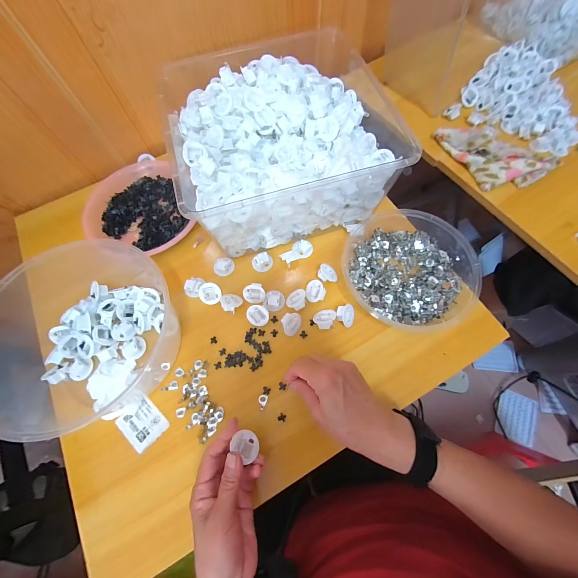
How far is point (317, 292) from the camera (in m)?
0.401
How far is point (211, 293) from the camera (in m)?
0.401
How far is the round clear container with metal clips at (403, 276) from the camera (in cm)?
40.1
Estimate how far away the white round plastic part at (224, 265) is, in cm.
43.3
